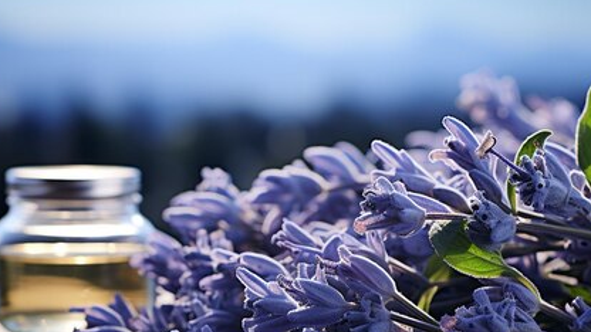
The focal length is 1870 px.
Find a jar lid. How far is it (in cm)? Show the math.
Location: (73, 182)
Endpoints: (6, 182), (139, 179)
Size in pixels = √((139 - 6)² + (182 - 179)²) = 133 px
True size ≈ 5.1 cm
Distance = focal length · true size / size in pixels = 1870 · 5.1 / 133 = 71.7 cm
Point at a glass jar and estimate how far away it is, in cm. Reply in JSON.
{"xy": [66, 246], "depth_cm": 72.4}
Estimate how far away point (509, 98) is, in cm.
81.1
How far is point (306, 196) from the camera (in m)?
0.676
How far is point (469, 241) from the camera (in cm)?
54.9
